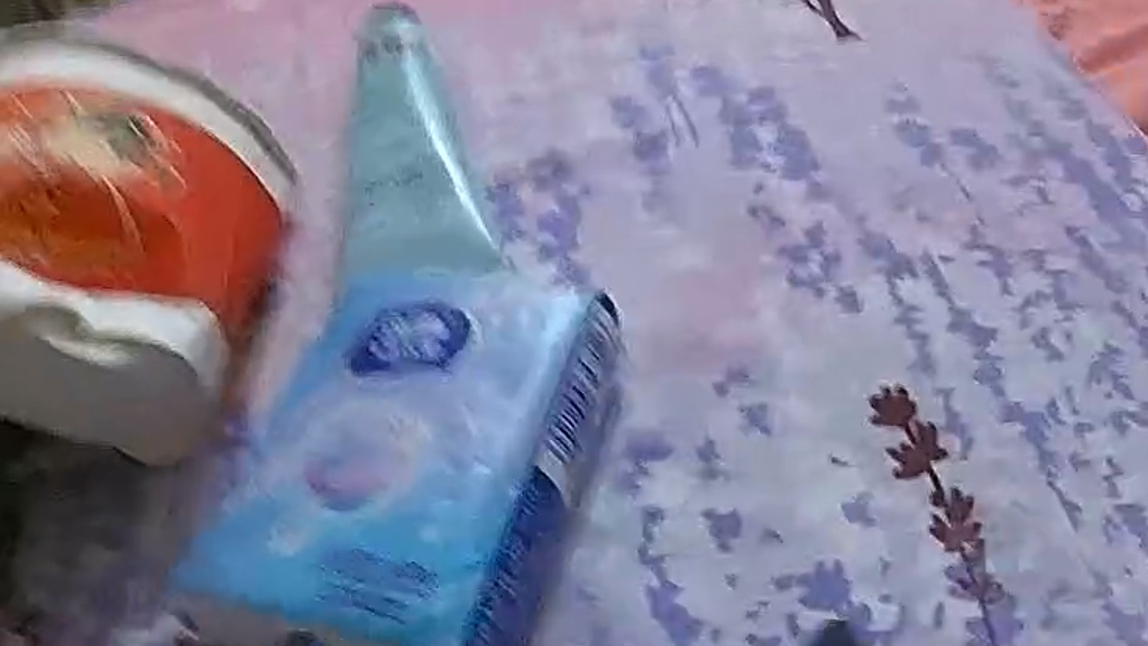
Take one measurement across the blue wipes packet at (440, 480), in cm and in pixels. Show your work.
Physical span ≈ 5.3 cm
Endpoints: (267, 418), (568, 526)
Span in the image = √((568 − 267)² + (526 − 418)²) = 320 px
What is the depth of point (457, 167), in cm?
21.3
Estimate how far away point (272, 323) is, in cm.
20.6
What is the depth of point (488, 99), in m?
0.250
